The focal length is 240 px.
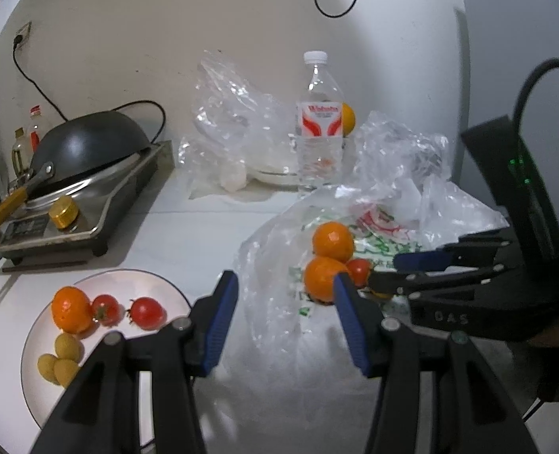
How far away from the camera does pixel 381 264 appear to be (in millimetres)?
242

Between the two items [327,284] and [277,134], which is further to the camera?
[277,134]

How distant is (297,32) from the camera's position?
18.86 inches

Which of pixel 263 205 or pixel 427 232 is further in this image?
pixel 263 205

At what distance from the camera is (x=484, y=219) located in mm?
239

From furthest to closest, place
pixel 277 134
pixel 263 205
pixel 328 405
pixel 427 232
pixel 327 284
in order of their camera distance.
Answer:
pixel 263 205, pixel 277 134, pixel 427 232, pixel 327 284, pixel 328 405

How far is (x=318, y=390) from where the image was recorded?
0.134 metres

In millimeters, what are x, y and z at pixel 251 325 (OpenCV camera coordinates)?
(-19, 69, 160)

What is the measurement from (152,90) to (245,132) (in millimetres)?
406

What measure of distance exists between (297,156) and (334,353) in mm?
259

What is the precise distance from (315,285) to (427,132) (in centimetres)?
76.7

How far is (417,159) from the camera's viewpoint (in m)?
0.266

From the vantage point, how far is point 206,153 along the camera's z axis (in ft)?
1.198

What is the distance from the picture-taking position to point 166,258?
26.7 cm

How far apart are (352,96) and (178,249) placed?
0.599 meters

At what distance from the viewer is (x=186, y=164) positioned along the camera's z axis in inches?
14.53

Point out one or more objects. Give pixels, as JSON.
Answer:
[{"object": "plate", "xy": [32, 342]}]

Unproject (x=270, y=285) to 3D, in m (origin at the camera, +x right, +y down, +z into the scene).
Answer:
(-0.007, 0.050, 0.201)
